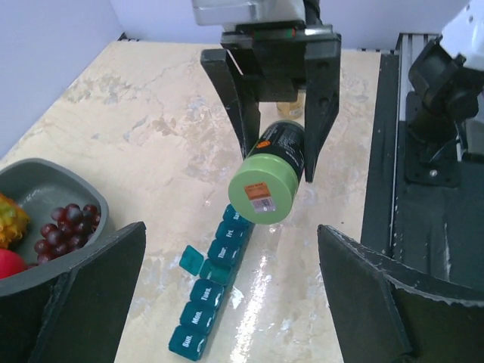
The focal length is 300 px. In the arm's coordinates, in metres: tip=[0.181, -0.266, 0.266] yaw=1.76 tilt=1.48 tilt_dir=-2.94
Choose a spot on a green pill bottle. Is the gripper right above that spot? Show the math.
Green pill bottle: at (265, 184)
Spot straight below the gripper: (279, 329)
Offset right in the image ≈ 0.015 m (as if seen from straight overhead; perspective puts the point's pixel left of the landing spot)
Offset up in the image ≈ 0.055 m
Image right, in the arm's axes = (cos(yaw), sin(yaw)) = (cos(1.76), sin(1.76)) = (-0.188, 0.982)
Image up, in the arm's axes = (-sin(yaw), cos(yaw)) = (-0.982, -0.188)
Move = offset right × image right + offset up × image up = 0.015 × (-0.188, 0.982) + 0.055 × (-0.982, -0.188) = (-0.057, 0.004) m
Target = tip + move = (0.181, -0.266) + (-0.057, 0.004) = (0.124, -0.262) m
Length of the move = √((-0.057)² + 0.004²) = 0.057 m
Lined up (within 0.02 m)? 0.057 ≥ 0.02, so no
